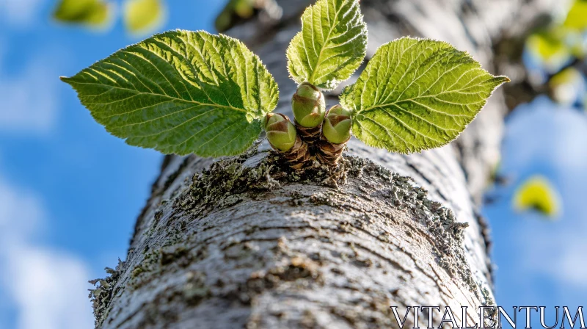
the green leaf near (181, 93) overall length:
4.9 centimetres.
the tree bud near (308, 106) physical width:
0.8 centimetres.
width of the green leaf near (181, 93) in scene:
2.8 centimetres.
